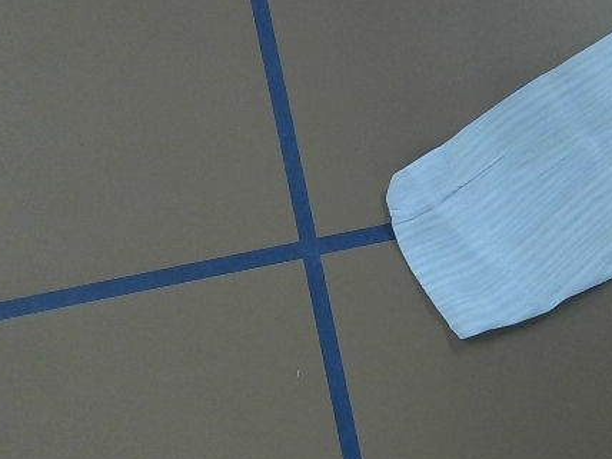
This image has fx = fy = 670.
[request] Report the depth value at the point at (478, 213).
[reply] about 37.9 cm
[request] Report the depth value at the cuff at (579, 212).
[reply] about 37.6 cm
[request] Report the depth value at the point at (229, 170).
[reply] about 39.2 cm
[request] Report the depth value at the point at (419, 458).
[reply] about 35.8 cm
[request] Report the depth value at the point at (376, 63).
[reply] about 40.0 cm
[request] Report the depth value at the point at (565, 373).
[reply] about 36.2 cm
